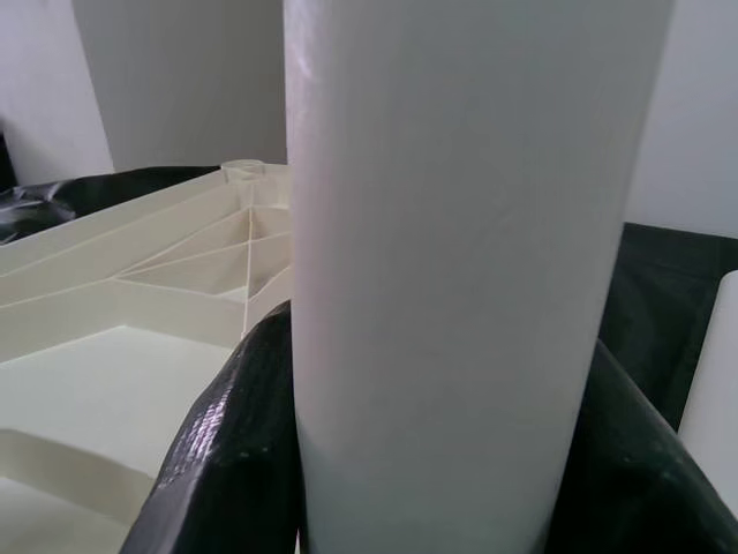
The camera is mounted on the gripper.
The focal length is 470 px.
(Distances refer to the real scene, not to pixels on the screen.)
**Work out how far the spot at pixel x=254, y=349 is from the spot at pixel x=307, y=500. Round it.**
2 cm

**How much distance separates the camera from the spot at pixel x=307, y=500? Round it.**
6 cm

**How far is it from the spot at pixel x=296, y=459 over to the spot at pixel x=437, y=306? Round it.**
3 cm

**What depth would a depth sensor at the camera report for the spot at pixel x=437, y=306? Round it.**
5 cm

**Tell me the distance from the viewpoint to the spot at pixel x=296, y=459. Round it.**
6 cm

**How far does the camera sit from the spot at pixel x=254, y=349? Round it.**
7 cm

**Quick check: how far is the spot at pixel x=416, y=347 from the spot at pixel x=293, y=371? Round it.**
2 cm

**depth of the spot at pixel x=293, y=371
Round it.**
6 cm

